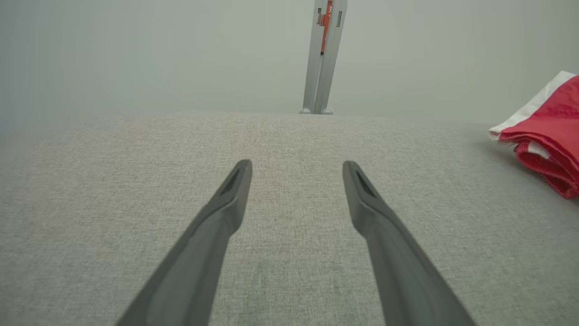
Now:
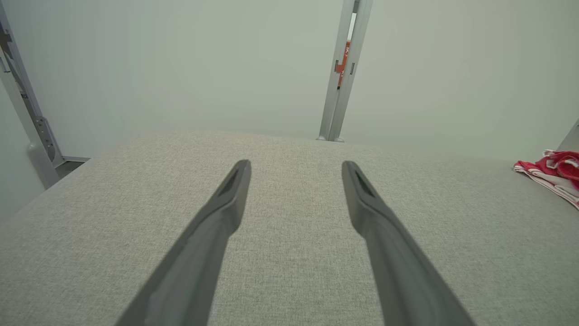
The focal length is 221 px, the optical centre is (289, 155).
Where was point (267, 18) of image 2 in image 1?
out of view
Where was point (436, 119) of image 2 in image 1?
[439, 80]
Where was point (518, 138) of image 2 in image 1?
[525, 98]
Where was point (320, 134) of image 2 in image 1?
[304, 105]
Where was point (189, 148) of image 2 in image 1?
[107, 139]
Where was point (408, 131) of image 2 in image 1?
[406, 97]
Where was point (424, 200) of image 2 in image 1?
[458, 197]
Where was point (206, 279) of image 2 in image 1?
on the gripper
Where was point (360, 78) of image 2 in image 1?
[349, 32]
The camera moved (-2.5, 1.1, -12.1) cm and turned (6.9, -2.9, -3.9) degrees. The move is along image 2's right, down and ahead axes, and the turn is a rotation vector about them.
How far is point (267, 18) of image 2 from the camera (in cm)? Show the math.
Same point in image 1: out of view, so can't triangulate
Estimated depth ≈ 62.1 cm
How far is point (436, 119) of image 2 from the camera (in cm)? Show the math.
Same point in image 1: (439, 80)
Lens distortion: small
Without the rotation = (439, 80) rotated by (-6.9, 2.9, 3.9) degrees = (455, 117)
Shift in x = 455 - 436 = 19 px
Pixels from centre = 455 - 289 = 166 px
Depth = (focal length × move right - pixels from centre × move ahead) / shift = (221 × (-2.5) - 166 × (-12.1)) / 19 = (-552.5 - (-2008.6)) / 19 = 1456.1 / 19 = 76.6 cm
